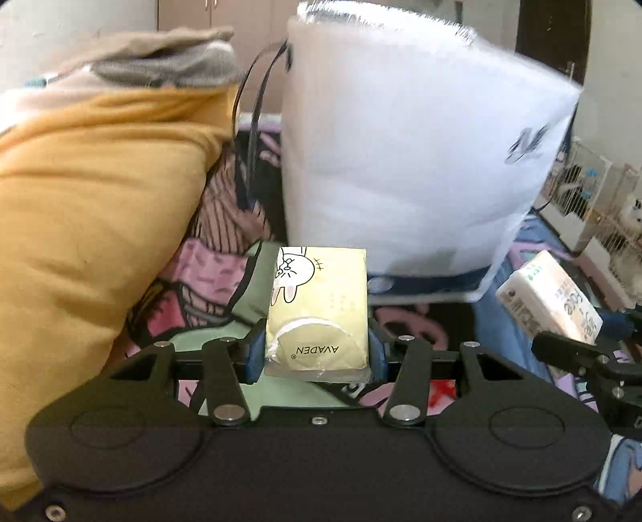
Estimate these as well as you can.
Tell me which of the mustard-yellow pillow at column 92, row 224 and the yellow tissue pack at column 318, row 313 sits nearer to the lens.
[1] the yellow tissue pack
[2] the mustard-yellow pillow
1
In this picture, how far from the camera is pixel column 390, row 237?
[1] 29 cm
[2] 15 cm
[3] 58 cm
1
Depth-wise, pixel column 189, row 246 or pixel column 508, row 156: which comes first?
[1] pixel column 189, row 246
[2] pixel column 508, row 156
2
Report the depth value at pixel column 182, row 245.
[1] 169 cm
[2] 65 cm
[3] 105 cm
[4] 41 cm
4
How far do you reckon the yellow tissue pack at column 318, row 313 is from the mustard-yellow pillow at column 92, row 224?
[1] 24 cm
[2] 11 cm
1
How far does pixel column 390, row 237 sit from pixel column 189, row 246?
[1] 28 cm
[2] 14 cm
1
